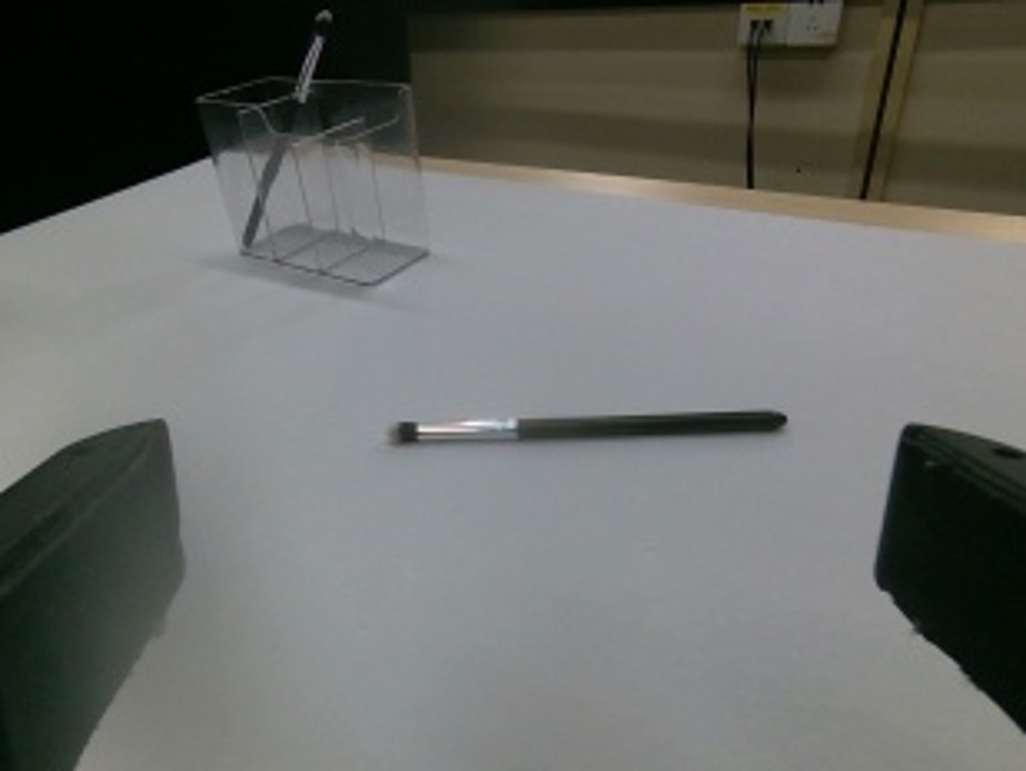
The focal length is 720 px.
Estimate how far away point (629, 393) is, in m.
0.304
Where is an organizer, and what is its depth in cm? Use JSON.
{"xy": [317, 157], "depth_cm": 38.7}
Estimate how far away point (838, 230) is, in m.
0.419
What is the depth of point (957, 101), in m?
1.253
